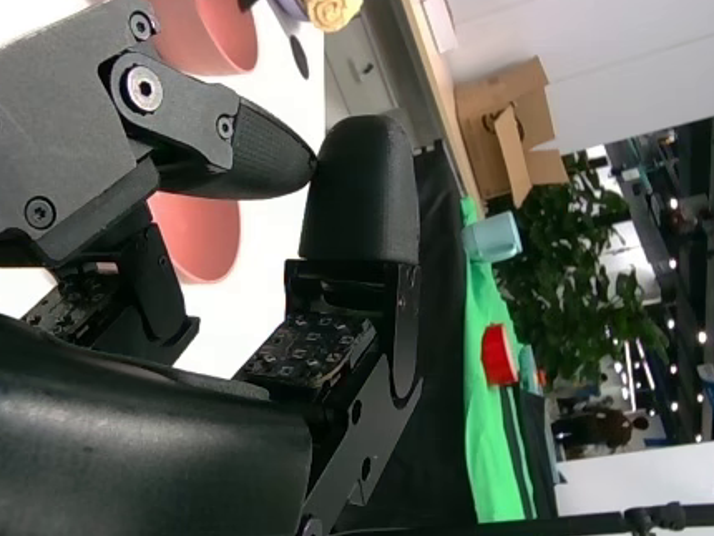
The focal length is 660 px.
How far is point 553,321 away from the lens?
3.673m

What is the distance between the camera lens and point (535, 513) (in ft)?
4.045

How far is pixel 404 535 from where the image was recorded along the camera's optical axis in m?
0.855

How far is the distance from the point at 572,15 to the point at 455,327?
5.112 ft

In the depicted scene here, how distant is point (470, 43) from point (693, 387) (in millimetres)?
3729

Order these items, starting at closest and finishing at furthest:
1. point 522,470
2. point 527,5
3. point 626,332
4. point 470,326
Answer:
point 470,326 < point 522,470 < point 527,5 < point 626,332

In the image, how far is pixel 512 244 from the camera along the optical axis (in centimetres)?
112.6

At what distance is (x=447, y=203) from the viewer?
1.190 m

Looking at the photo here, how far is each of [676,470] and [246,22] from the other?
1696 mm

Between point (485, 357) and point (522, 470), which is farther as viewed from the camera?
point (522, 470)

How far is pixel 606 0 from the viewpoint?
2.143 m

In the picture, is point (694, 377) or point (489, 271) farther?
point (694, 377)

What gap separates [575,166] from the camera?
3.908m

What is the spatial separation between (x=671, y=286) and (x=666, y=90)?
9.056ft

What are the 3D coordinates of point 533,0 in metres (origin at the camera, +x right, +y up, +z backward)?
(0.566, 0.859, -2.129)

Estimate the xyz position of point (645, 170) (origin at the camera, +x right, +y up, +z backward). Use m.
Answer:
(2.001, 0.681, -4.645)

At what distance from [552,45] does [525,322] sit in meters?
1.837

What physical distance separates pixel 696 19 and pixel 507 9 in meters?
0.637

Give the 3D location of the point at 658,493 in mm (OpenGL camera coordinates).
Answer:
(778, -585, -1718)

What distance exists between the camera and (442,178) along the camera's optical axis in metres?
1.218

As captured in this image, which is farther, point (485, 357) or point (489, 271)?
point (489, 271)

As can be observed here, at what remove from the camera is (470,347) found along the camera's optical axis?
40.24 inches

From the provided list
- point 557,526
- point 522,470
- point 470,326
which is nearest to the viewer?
point 557,526
